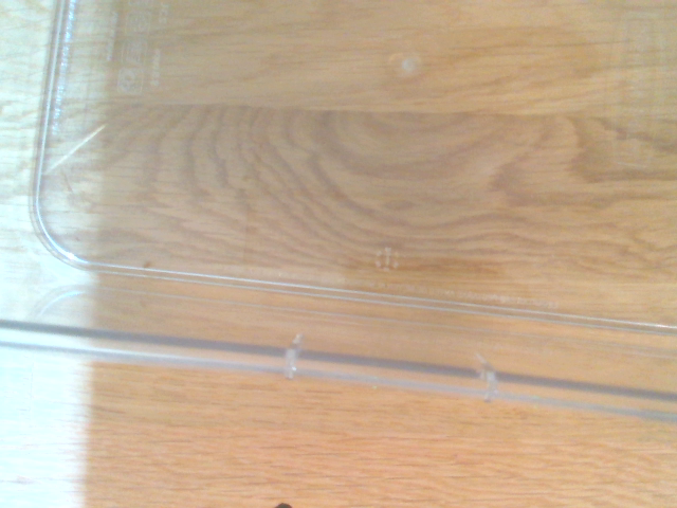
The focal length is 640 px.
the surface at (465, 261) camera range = 11.3 inches.
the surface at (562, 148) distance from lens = 11.2 inches.
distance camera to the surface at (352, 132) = 11.4 inches.
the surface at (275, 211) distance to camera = 11.5 inches.
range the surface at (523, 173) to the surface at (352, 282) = 3.5 inches.
